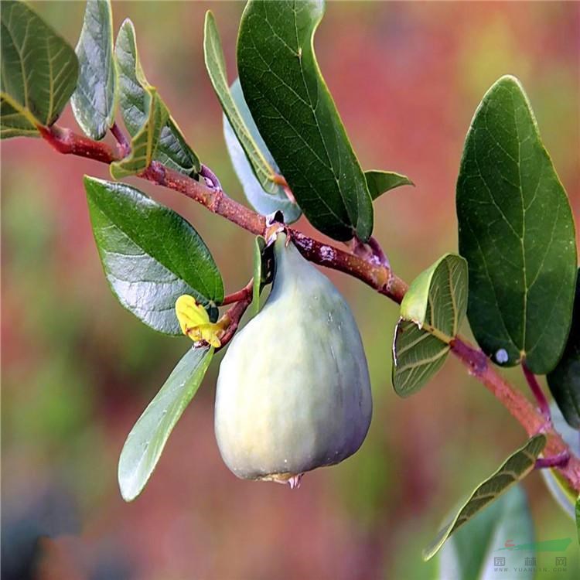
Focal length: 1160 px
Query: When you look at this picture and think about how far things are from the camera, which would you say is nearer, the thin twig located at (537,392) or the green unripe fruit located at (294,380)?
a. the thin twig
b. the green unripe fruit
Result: b
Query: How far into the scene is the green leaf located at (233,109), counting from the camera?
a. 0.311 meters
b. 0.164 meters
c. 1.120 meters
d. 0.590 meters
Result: a
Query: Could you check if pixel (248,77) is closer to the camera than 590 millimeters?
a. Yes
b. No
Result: a
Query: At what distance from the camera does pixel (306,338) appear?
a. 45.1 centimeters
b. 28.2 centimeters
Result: b
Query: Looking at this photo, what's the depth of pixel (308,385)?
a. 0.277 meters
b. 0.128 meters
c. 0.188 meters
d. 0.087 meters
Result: a
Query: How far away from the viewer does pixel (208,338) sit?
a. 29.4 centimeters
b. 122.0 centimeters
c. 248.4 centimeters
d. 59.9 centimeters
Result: a
